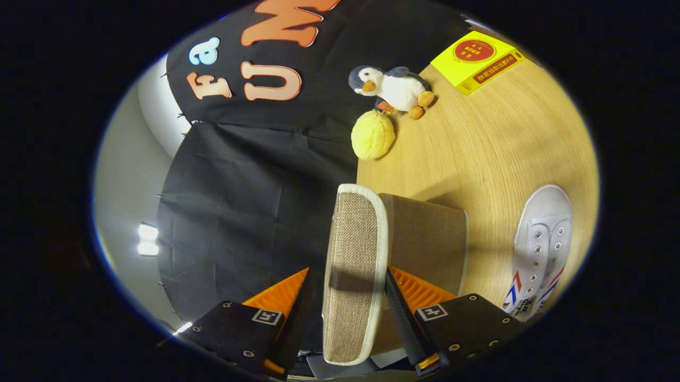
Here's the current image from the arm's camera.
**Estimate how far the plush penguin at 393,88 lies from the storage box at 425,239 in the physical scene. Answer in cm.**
39.1 cm

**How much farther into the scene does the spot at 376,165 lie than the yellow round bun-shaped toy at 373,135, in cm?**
12.6 cm

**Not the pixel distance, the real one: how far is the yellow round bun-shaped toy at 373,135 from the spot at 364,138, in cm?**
2.8 cm

